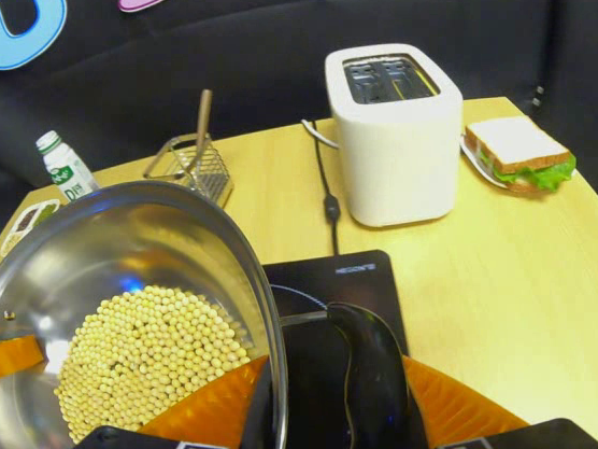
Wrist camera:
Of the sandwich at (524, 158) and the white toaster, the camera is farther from the sandwich.
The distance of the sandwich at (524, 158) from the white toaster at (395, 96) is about 18.4 cm.
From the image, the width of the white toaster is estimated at 11.5 cm.
